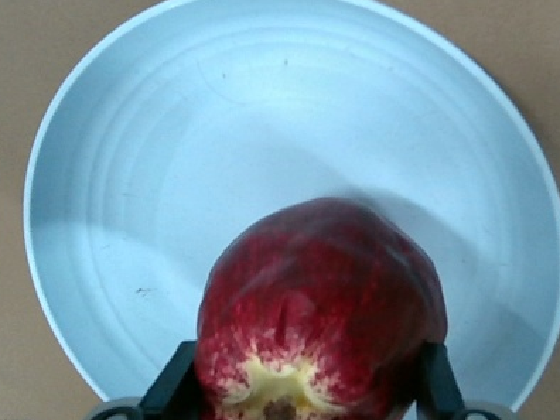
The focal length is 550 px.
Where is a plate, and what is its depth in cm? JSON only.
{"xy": [242, 101], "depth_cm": 20.2}
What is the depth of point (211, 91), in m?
0.201
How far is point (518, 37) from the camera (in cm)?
18.7
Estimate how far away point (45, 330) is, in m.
0.254
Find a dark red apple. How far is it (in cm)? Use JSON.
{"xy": [323, 301], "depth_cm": 13.5}
